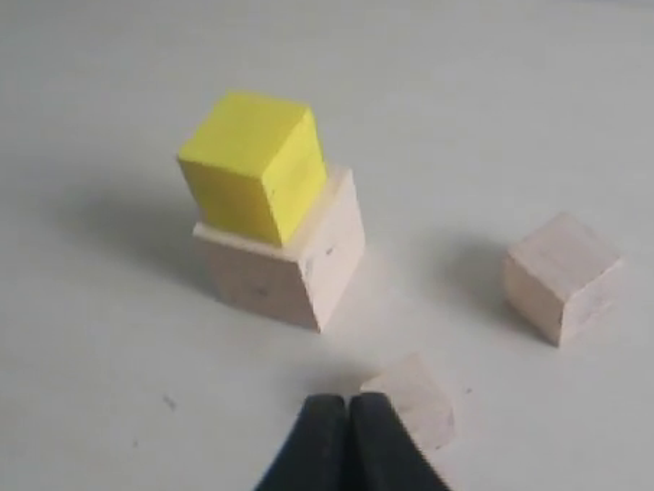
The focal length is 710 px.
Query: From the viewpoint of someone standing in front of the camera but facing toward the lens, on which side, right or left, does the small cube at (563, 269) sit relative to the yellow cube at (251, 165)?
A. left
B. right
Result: A. left
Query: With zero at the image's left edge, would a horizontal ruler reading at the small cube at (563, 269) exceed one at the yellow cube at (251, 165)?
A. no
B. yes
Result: B. yes
